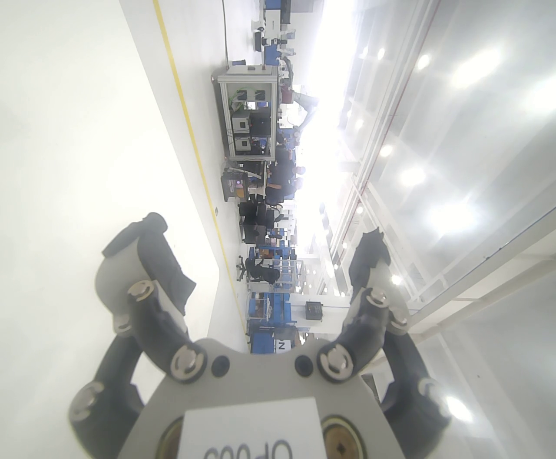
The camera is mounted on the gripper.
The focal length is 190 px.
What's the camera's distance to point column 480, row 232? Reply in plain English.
In this image, the depth of point column 480, row 232 is roughly 12.2 feet.
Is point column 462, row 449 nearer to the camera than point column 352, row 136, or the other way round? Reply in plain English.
Depth-wise, of point column 352, row 136 and point column 462, row 449, the nearer is point column 462, row 449.
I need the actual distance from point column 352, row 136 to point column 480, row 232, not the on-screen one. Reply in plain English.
Between point column 352, row 136 and point column 480, row 232, the distance is 14.7 feet.
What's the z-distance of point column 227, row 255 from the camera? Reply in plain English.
Looking through the camera, point column 227, row 255 is about 12.2 feet away.
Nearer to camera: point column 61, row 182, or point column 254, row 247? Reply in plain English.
Between point column 61, row 182 and point column 254, row 247, the one that comes first in depth is point column 61, row 182.
